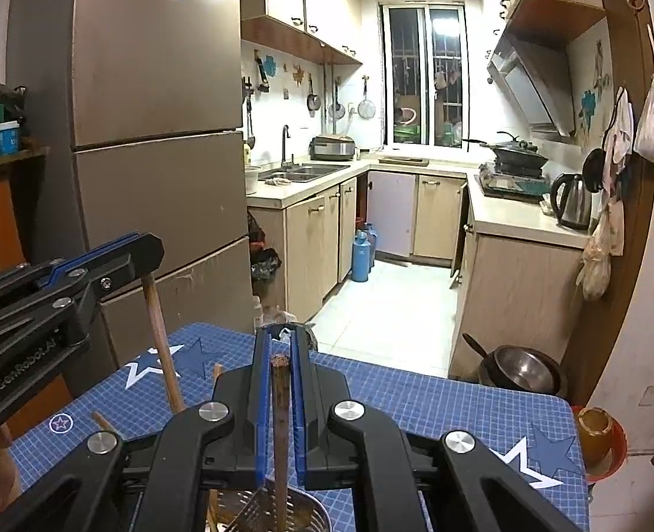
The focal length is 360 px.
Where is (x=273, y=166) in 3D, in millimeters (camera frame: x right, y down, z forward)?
(-351, -671, 2360)

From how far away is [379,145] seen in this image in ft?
10.295

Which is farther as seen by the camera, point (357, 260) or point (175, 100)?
point (357, 260)

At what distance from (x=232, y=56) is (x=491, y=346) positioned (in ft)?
4.750

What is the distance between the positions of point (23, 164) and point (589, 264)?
5.777 ft

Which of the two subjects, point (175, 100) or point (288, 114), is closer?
point (175, 100)

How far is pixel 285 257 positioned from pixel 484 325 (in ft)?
3.034

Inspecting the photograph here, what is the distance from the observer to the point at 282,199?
1532mm

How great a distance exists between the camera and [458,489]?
57mm

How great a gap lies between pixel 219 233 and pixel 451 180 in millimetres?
2054

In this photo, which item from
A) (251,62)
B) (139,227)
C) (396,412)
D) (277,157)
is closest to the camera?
(396,412)

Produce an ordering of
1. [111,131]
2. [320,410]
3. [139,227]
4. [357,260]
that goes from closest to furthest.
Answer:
[320,410], [111,131], [139,227], [357,260]

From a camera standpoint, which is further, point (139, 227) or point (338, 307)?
point (338, 307)

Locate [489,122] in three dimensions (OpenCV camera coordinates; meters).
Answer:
(1.427, -1.185, 2.718)

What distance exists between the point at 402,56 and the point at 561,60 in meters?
1.779

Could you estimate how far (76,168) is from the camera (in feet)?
1.949

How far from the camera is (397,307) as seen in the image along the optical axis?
2293 millimetres

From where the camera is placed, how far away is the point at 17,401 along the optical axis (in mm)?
65

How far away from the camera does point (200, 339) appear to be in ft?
2.236

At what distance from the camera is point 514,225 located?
122.6 centimetres

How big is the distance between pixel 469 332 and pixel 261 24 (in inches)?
70.17

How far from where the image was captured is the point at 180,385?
0.548 meters

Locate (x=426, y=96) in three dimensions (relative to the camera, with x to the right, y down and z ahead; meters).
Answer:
(0.935, -1.493, 2.935)
